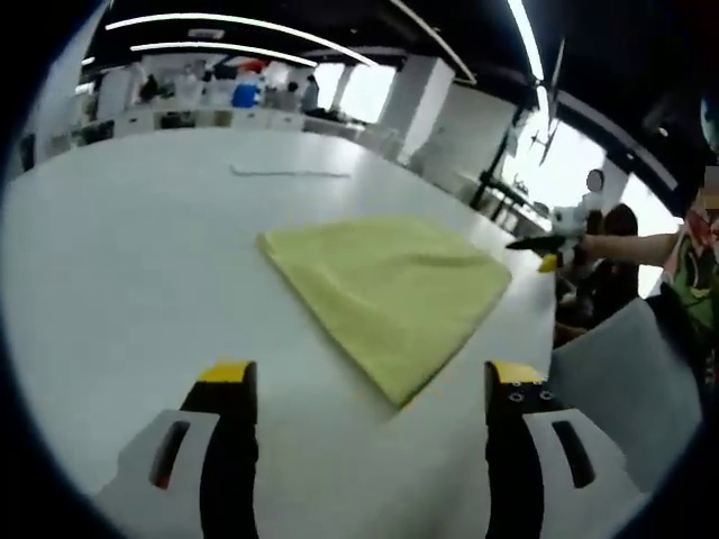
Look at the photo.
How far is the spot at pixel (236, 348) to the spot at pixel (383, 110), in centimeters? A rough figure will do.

It's about 505 centimeters.

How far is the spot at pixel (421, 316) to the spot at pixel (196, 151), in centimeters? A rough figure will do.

It's about 60 centimeters.

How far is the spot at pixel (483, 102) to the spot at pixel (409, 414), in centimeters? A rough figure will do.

It's about 524 centimeters.

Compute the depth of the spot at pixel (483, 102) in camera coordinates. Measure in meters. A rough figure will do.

It's roughly 3.54 meters from the lens.

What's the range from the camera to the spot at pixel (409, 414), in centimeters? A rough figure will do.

Roughly 14 centimeters.

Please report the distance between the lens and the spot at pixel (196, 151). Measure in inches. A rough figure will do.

Around 16 inches.

